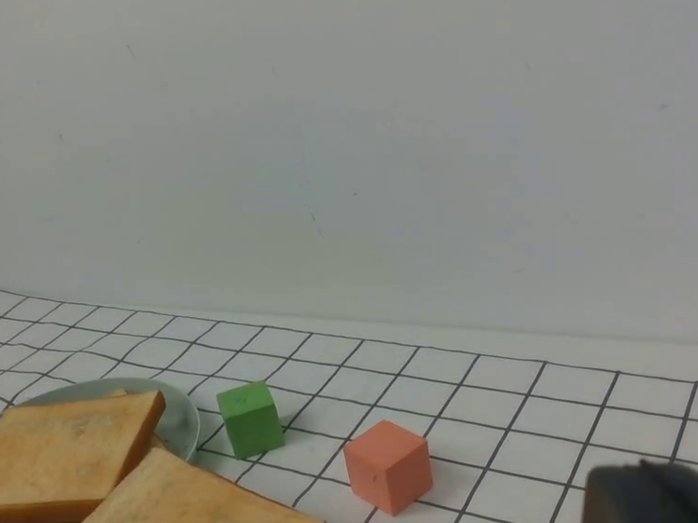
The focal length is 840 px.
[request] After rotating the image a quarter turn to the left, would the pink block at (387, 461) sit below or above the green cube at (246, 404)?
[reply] above
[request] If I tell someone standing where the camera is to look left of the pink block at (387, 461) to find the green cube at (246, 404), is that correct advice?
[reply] yes
